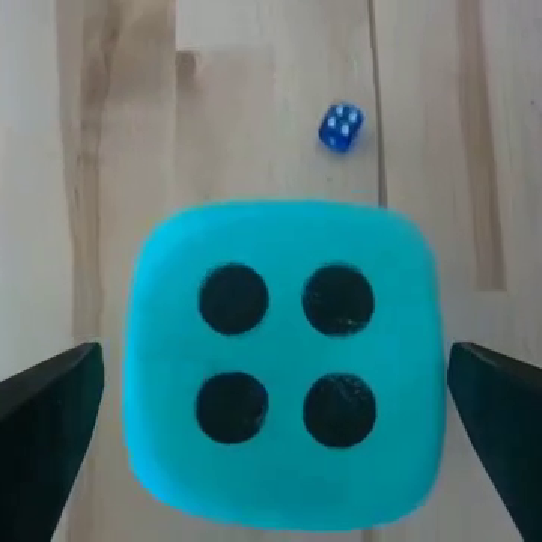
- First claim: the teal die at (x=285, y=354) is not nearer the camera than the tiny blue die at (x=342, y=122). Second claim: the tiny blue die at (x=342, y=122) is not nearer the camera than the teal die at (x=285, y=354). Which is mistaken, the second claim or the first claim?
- The first claim.
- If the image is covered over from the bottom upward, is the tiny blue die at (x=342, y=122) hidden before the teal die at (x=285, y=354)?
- No.
